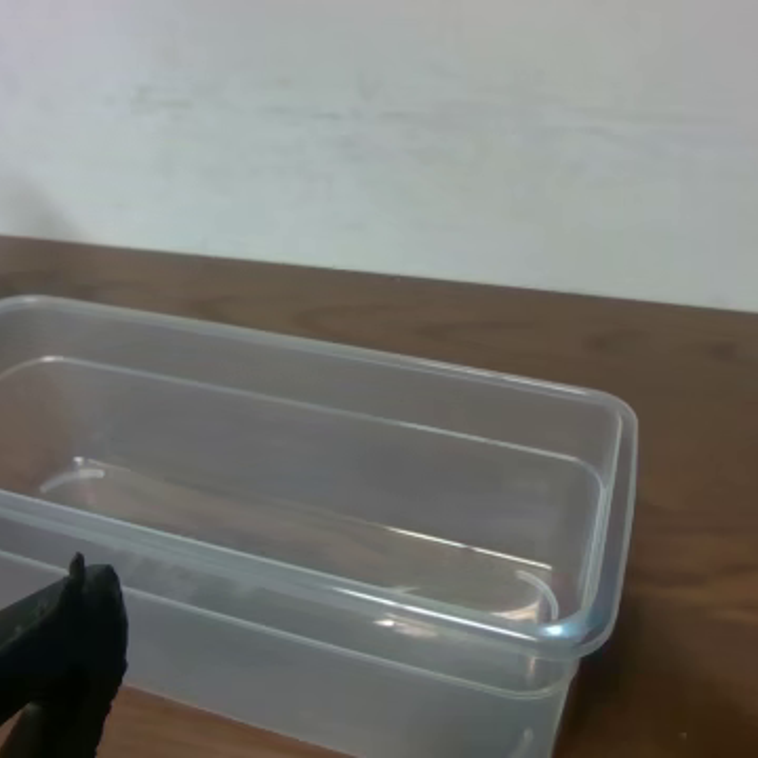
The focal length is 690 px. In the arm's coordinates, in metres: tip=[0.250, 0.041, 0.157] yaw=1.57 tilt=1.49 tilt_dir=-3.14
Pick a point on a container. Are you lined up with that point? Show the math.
Container: pixel (352, 506)
Spot straight below the gripper: below the image
Gap right in the image ≈ -0.059 m
Gap up in the image ≈ 0.206 m
Image right, in the arm's axes = (cos(yaw), sin(yaw)) = (cos(1.57), sin(1.57)) = (0.001, 1.000)
Image up, in the arm's axes = (-sin(yaw), cos(yaw)) = (-1.000, 0.001)
Move = gap right × image right + gap up × image up = -0.059 × (0.001, 1.000) + 0.206 × (-1.000, 0.001) = (-0.206, -0.059) m
New position = tip + move = (0.250, 0.041) + (-0.206, -0.059) = (0.044, -0.018) m
Distance to move = √((-0.206)² + (-0.059)²) = 0.214 m
Lined up (within 0.02 m)? 0.214 ≥ 0.02, so no
